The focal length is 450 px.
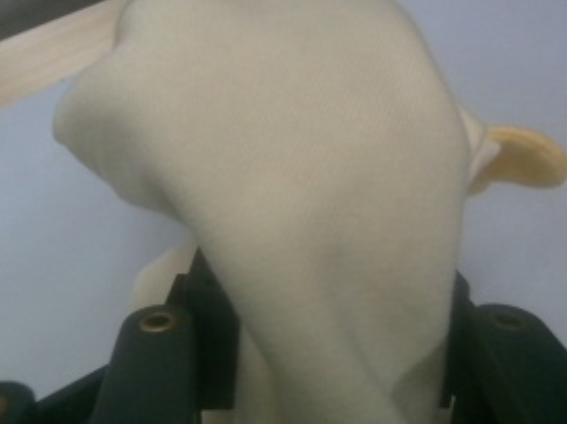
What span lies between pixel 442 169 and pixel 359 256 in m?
0.02

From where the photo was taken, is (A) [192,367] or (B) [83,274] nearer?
(A) [192,367]

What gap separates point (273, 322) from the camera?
65mm

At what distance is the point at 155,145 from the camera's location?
0.07 meters

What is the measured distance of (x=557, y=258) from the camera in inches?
7.72

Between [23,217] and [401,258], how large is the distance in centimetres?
18.7

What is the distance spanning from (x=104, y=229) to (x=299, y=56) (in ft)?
0.48

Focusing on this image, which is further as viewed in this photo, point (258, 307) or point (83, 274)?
point (83, 274)

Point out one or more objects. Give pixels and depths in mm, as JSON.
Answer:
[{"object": "cloth", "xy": [291, 151], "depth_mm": 70}]

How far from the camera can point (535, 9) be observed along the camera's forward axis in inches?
12.49

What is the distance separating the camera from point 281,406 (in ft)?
0.23

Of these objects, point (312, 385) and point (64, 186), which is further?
point (64, 186)

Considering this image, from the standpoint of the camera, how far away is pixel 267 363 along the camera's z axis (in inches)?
2.68

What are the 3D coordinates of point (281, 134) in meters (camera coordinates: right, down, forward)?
(0.000, -0.012, 0.072)

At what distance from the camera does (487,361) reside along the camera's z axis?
6.4 centimetres

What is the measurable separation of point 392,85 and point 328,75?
1.1cm

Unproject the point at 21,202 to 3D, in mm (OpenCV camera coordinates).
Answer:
(-122, -4, 203)

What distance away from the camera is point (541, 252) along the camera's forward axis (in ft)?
0.65
